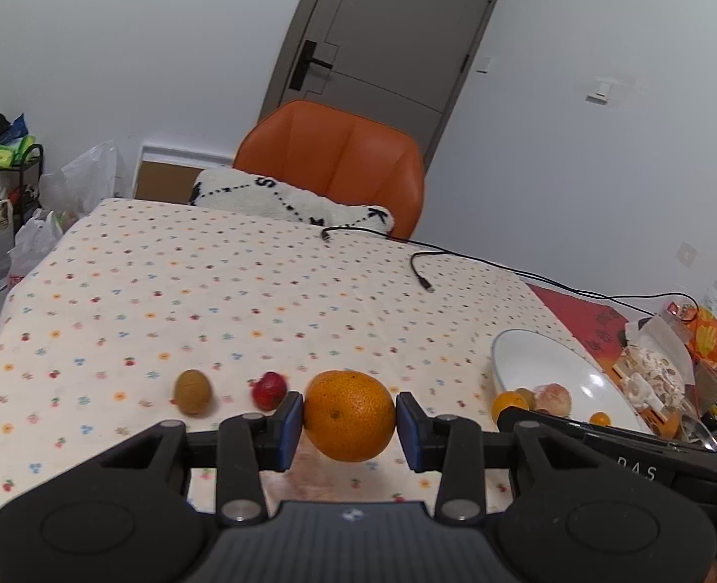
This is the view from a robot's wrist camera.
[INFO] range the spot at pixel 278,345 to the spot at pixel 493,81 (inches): 67.1
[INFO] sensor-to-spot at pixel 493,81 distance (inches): 57.8
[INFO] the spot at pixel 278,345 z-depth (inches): 11.6
